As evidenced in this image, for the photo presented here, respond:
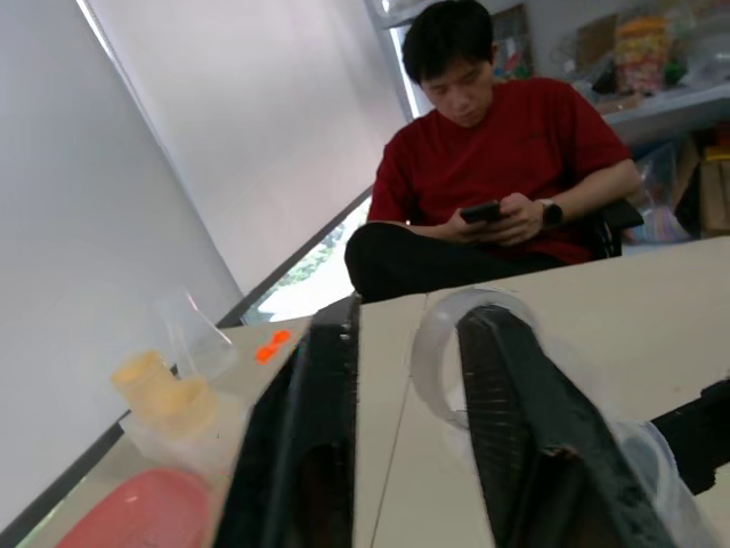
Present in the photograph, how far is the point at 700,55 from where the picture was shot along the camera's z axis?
1.279 meters

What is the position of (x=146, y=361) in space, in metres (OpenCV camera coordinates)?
(-0.227, 0.090, 0.467)

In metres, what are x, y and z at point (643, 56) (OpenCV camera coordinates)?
(0.818, -0.643, 1.300)

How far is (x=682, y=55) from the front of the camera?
1.300 m

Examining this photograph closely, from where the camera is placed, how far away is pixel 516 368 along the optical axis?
71 millimetres

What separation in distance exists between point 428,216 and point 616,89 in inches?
31.40

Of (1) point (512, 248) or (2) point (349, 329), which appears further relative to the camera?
(1) point (512, 248)

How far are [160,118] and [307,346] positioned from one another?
97.0 centimetres

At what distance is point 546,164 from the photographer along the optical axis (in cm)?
100.1

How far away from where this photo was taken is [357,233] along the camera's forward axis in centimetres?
81.0

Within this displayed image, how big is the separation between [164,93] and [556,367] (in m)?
1.022

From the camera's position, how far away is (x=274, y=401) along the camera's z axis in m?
0.069

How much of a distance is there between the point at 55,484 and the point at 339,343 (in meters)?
0.722

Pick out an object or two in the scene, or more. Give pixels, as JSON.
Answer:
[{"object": "seated person", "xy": [489, 184]}]

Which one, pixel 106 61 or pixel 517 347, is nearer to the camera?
pixel 517 347

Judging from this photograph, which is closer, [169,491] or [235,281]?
[169,491]

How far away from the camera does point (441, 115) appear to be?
3.563 ft

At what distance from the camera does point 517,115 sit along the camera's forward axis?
3.325 ft
